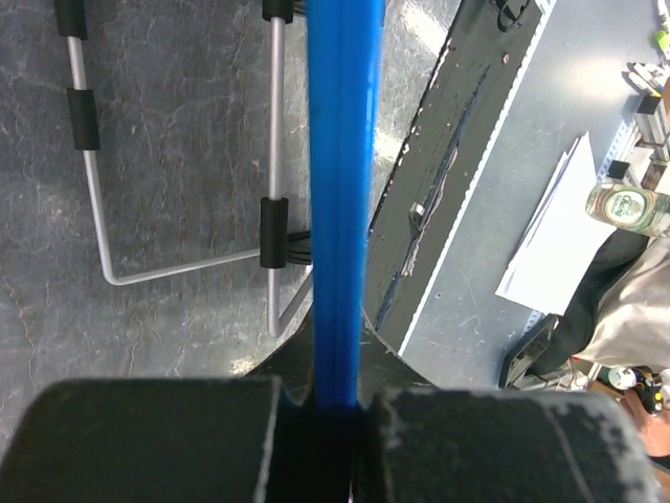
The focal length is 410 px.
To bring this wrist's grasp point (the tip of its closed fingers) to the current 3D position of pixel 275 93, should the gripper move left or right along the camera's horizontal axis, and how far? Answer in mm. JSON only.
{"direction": "left", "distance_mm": 33}

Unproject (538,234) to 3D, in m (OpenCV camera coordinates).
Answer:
(0.278, -0.026, 0.577)

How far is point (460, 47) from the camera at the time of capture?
0.34m

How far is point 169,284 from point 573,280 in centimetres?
72.8

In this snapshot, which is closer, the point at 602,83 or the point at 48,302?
the point at 48,302

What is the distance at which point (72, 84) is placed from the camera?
184 millimetres

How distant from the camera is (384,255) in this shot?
1.232ft

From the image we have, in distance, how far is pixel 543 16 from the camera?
15.87 inches

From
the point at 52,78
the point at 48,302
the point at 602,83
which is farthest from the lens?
the point at 602,83

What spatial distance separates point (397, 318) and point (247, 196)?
225mm

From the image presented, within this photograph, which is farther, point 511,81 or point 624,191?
point 624,191

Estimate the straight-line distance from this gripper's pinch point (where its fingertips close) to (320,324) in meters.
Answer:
0.10

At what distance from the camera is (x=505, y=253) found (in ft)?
1.76

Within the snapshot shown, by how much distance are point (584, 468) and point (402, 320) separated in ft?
1.33

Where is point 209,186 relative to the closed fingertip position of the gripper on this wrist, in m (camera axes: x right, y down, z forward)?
(-0.076, -0.059, 0.095)

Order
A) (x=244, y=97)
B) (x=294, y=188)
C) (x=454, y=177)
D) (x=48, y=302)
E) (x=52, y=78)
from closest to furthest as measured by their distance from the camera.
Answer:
(x=52, y=78)
(x=48, y=302)
(x=244, y=97)
(x=294, y=188)
(x=454, y=177)

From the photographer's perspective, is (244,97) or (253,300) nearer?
(244,97)

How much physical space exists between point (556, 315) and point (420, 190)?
1.732 feet

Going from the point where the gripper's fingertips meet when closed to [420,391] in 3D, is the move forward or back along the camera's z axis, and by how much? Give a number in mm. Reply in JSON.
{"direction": "back", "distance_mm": 115}

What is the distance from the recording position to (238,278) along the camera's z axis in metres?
0.28

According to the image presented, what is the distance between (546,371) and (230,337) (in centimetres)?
77.5

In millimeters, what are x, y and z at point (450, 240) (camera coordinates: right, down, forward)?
(116, -13, 438)

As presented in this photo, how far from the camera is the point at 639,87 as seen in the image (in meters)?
0.63

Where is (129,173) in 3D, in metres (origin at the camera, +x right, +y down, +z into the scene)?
(-0.111, -0.041, 0.212)

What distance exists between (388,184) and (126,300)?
216 mm

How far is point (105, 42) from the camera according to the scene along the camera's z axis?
0.19 m

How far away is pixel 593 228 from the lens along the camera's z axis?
2.335 feet
